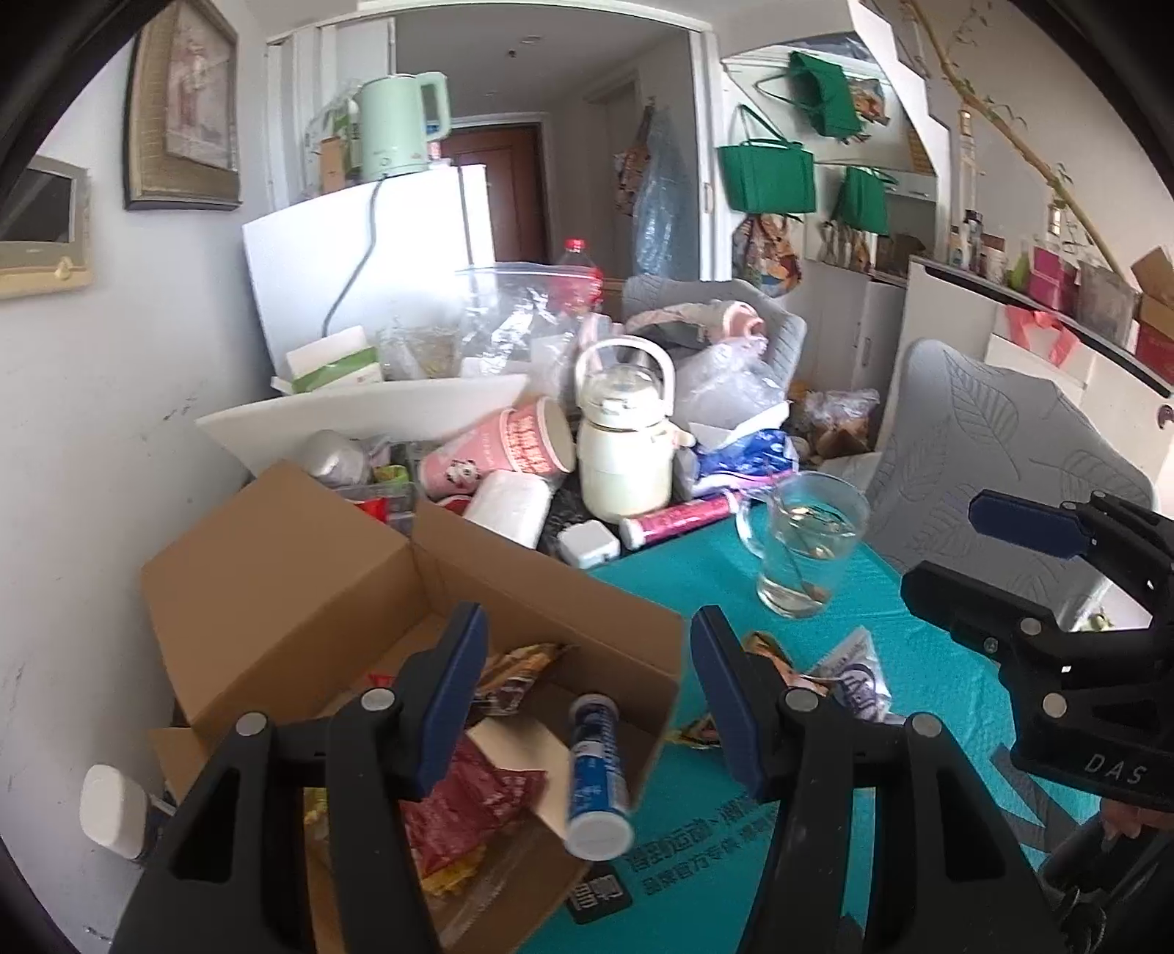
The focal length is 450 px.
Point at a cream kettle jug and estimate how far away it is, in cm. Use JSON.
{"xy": [624, 448], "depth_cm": 43.1}
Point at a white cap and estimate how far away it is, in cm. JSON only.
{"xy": [599, 838], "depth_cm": 14.8}
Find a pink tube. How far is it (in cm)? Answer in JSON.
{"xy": [679, 520], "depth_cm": 45.9}
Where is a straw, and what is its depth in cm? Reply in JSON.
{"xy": [797, 569], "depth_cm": 33.2}
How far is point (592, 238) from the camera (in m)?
2.748
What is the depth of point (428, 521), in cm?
32.4
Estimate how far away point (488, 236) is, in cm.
81.0
